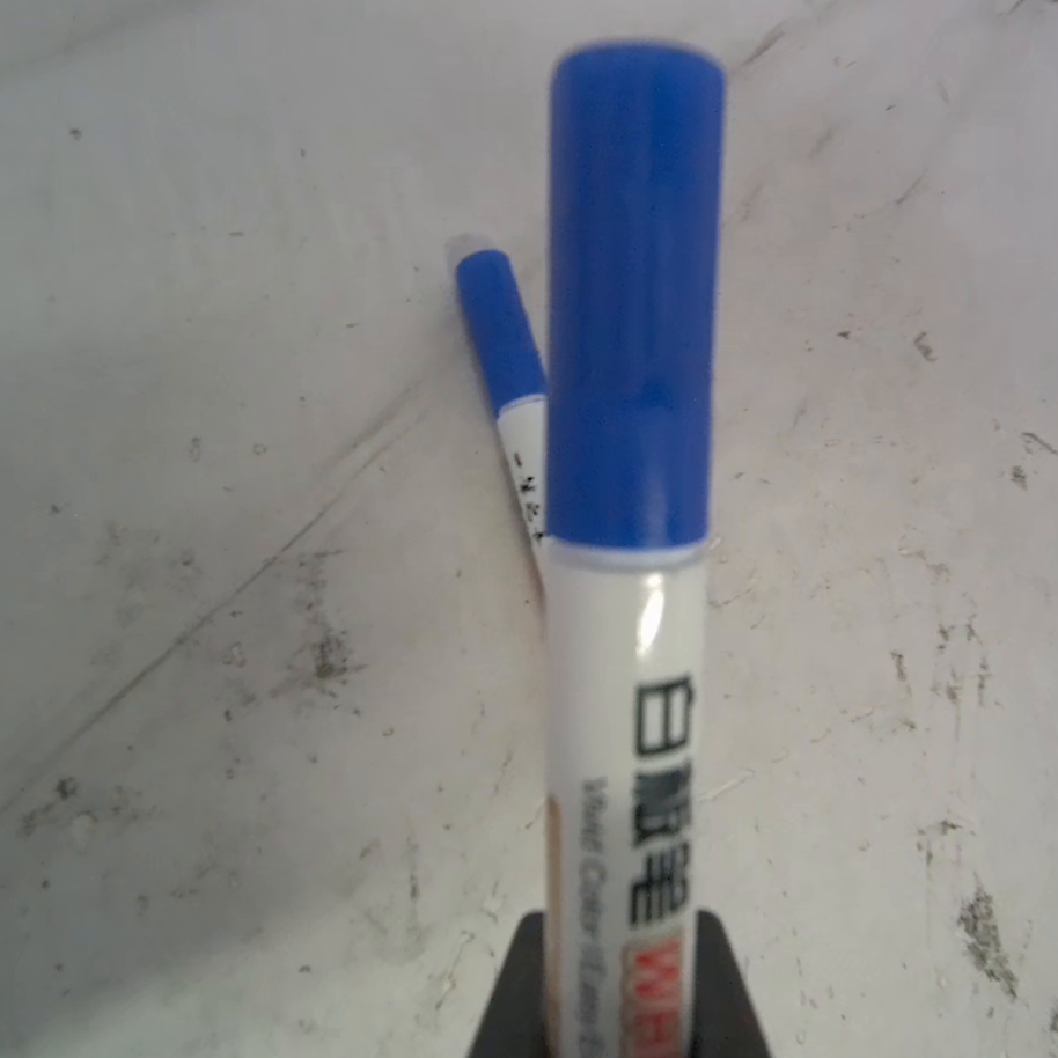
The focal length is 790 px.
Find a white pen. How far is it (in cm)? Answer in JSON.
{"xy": [623, 699], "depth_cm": 6.2}
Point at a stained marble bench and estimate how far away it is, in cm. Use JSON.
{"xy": [16, 316], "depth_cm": 14.1}
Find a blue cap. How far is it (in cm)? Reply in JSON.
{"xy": [632, 301], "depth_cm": 5.6}
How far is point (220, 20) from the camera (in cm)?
17.4
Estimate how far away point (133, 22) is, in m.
0.165
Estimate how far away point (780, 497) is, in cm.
21.9
